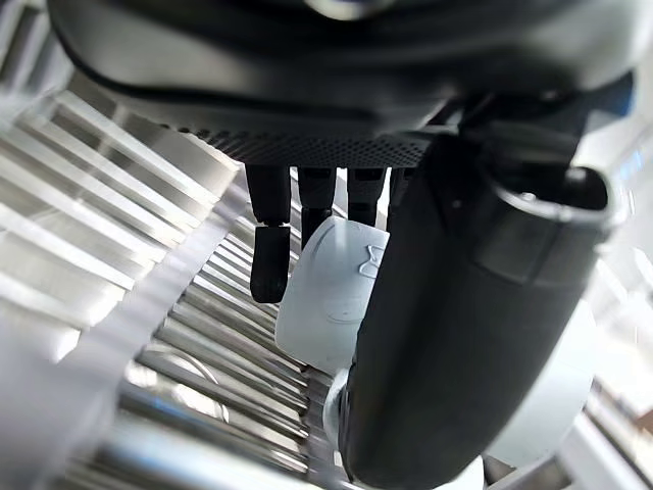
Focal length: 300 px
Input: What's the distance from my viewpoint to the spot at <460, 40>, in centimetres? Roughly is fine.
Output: 4 cm or so.
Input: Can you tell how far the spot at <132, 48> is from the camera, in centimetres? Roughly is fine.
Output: The spot at <132, 48> sits about 4 cm away.
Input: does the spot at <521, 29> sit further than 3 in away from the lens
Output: No.
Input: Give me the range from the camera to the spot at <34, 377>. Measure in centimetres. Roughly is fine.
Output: Estimated at 16 cm.
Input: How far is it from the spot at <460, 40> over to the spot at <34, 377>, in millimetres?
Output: Straight line: 236 mm.
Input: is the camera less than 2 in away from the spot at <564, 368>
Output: No.
